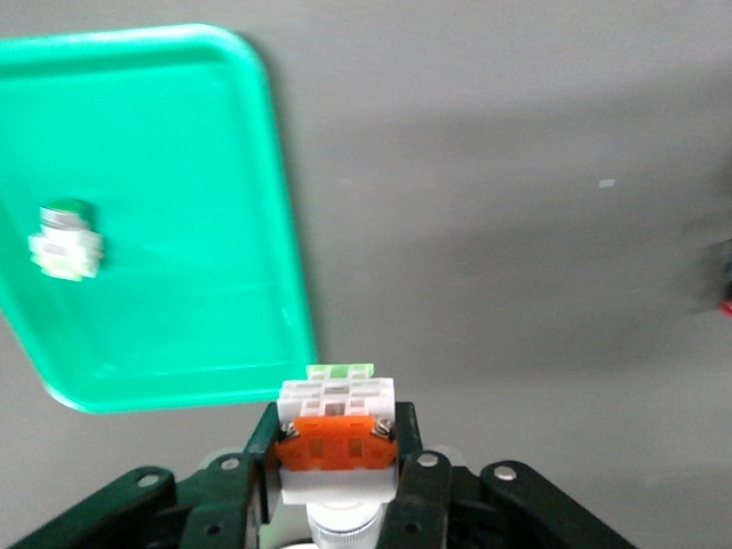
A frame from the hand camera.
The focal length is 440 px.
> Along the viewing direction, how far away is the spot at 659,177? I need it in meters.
Around 0.374 m.
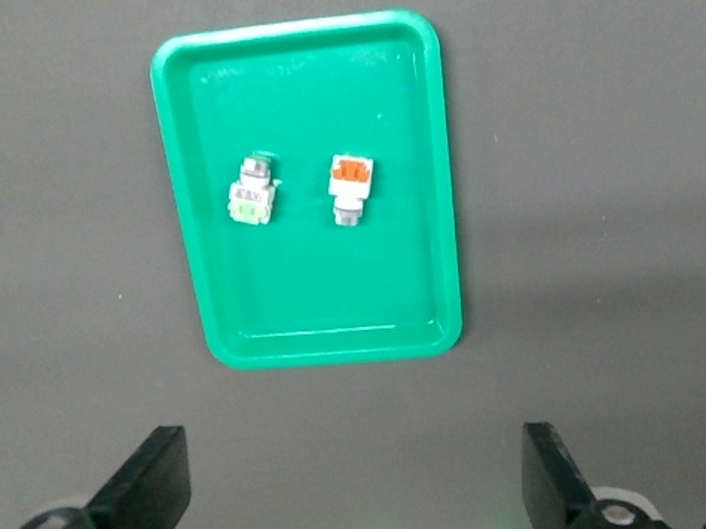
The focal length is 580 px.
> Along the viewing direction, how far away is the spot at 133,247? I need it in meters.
Around 0.619 m.
